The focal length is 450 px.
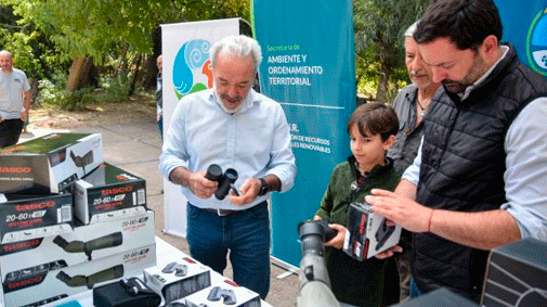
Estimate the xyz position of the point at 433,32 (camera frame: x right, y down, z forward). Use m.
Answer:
(0.46, -0.35, 1.33)

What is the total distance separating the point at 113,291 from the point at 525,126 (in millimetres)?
1490

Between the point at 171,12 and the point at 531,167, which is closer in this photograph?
the point at 531,167

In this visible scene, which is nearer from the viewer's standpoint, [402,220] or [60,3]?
[402,220]

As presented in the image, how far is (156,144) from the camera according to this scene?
948cm

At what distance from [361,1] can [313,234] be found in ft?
31.9

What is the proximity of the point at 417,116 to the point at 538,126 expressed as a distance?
1.20 m

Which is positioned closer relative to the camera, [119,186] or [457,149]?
[457,149]

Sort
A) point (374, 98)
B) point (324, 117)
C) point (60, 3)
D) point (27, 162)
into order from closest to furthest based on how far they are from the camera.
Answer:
point (27, 162) → point (324, 117) → point (60, 3) → point (374, 98)

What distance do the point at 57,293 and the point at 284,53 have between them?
2413mm

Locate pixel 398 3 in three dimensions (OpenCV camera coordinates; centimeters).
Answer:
(231, -278, 854)

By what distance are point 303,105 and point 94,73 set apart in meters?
15.5

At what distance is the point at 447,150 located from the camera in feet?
4.89

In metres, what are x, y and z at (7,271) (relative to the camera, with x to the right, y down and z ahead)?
(-0.98, 0.43, 1.61)

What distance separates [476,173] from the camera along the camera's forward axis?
1416 mm

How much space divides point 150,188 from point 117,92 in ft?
32.8

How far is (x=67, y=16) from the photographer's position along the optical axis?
9.80m

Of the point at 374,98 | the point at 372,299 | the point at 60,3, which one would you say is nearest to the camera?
the point at 372,299

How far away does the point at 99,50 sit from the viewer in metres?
10.7

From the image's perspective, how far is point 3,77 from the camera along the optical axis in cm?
626

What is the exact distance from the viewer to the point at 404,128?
2.47 meters

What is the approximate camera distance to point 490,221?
1301mm

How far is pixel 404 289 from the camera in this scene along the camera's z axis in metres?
2.50
